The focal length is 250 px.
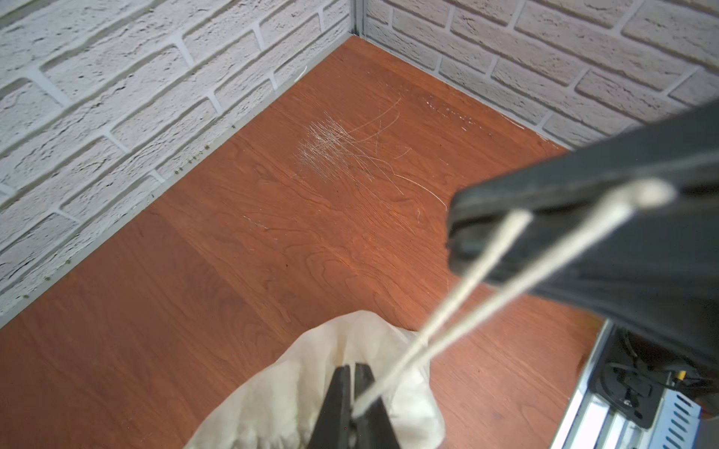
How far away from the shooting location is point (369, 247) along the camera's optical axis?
1.412ft

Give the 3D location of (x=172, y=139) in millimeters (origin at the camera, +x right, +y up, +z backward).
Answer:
(-344, 164, -477)

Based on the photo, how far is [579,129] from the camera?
50.5cm

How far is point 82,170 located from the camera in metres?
0.40

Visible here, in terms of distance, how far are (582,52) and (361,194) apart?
1.427 feet

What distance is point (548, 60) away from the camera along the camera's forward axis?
0.46 meters

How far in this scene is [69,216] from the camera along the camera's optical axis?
1.369 feet

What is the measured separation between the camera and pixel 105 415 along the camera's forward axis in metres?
0.35

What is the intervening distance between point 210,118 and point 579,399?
756 millimetres

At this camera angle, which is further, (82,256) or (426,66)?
(426,66)

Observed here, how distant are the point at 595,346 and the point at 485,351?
15.8 cm

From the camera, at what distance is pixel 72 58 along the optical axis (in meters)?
0.33

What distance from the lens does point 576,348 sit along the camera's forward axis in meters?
0.36

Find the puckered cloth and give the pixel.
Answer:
(288, 384)

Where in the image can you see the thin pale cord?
(478,272)

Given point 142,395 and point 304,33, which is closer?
point 142,395

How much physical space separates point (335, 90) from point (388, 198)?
11.24 inches

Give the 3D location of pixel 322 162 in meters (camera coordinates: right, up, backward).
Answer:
(-0.062, 0.127, -0.498)

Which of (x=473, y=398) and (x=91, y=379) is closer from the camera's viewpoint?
(x=473, y=398)
